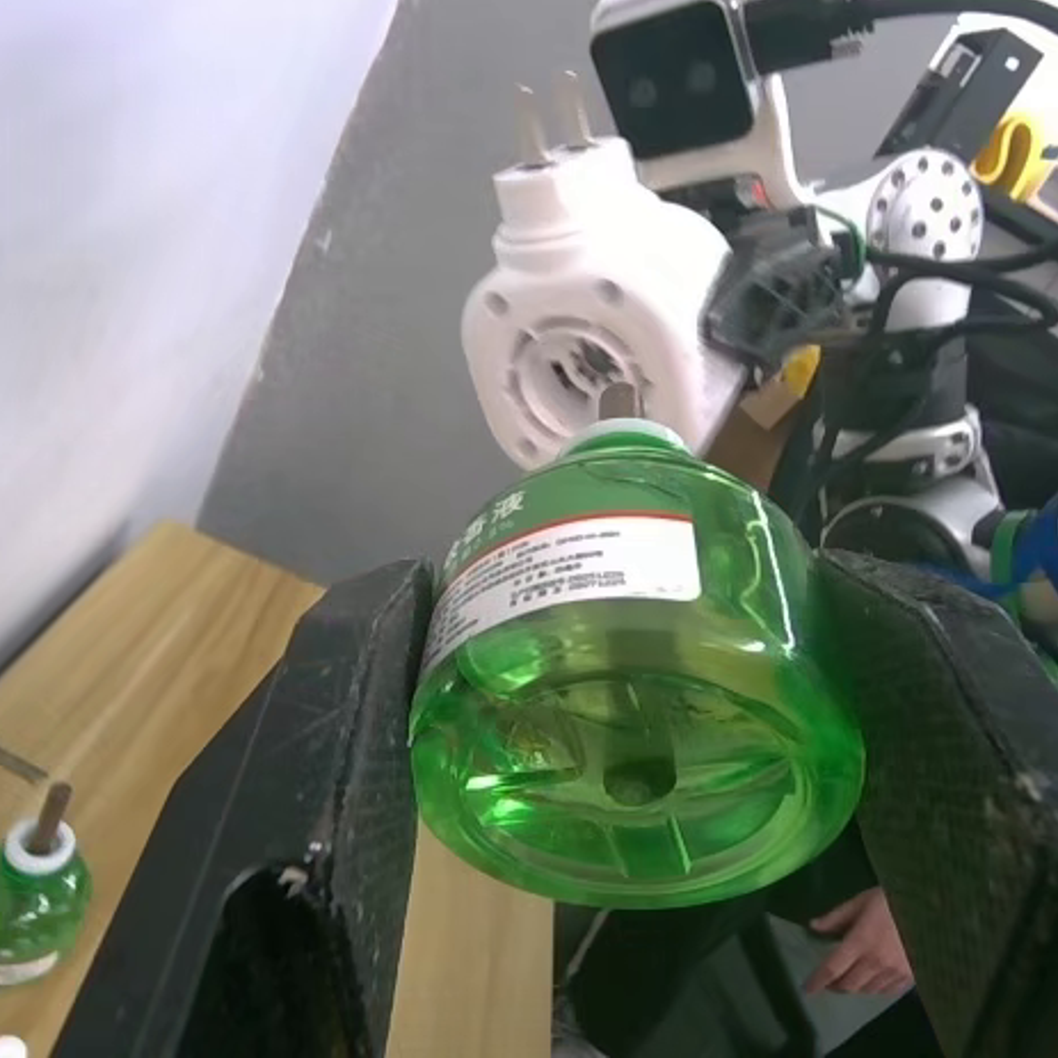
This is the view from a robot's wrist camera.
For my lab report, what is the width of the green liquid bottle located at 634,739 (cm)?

3.8

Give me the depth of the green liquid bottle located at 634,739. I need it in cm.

8.4

